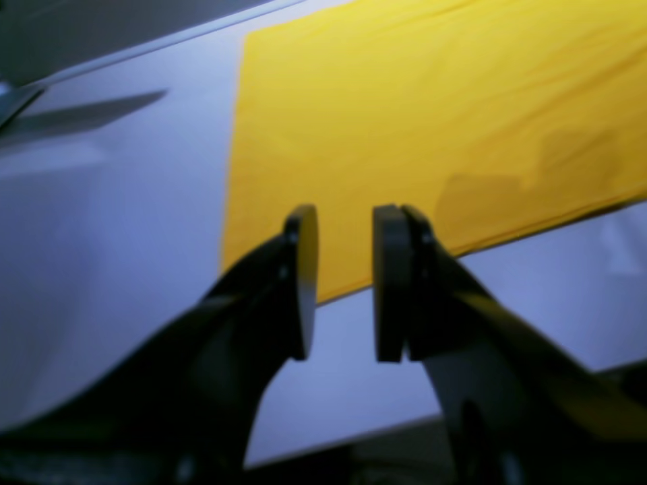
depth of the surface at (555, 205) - 0.216 metres.
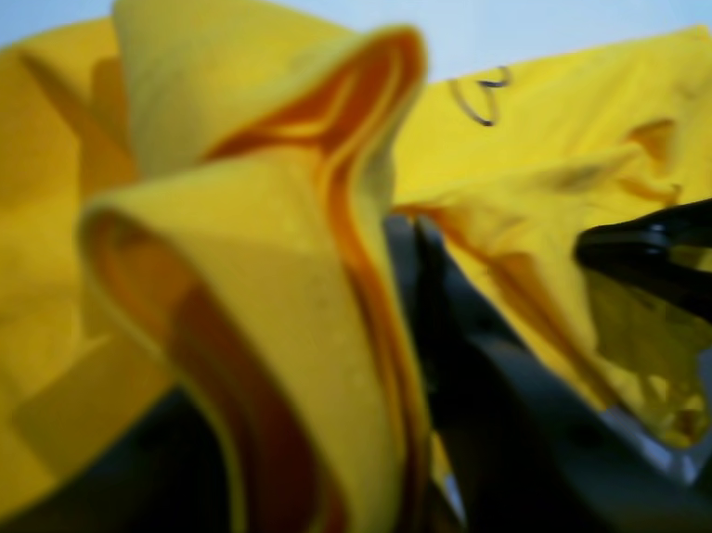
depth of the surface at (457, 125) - 0.229 metres.
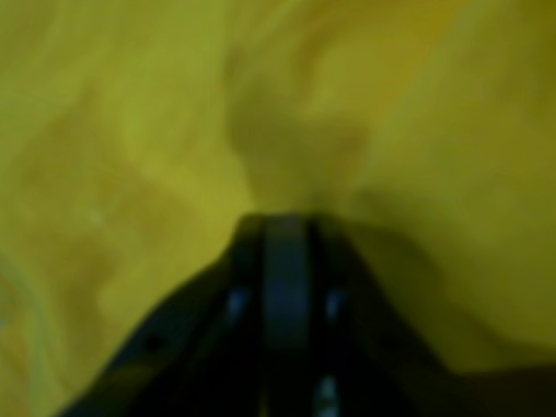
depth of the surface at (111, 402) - 0.071 metres.
